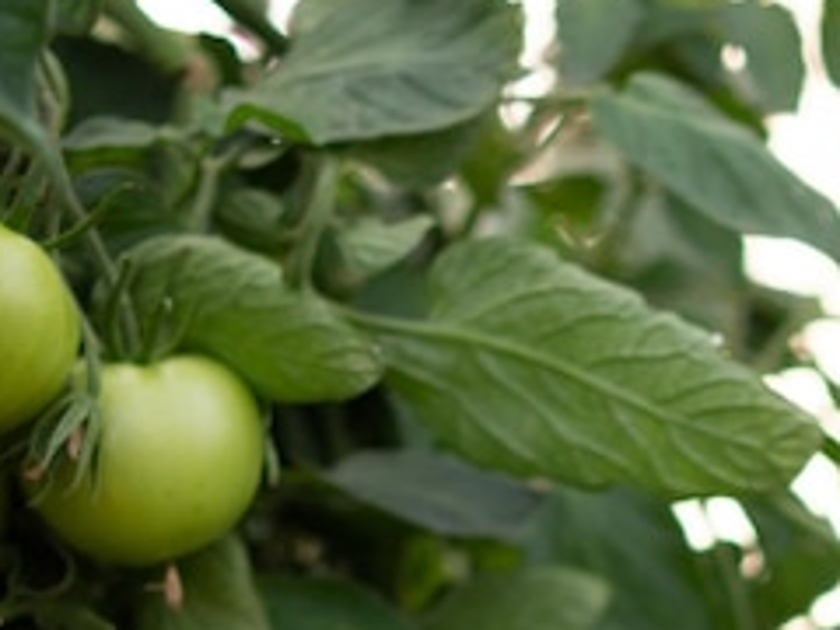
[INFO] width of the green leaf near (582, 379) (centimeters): 5.1
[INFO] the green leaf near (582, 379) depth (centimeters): 90.6
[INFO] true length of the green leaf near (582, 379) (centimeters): 11.6
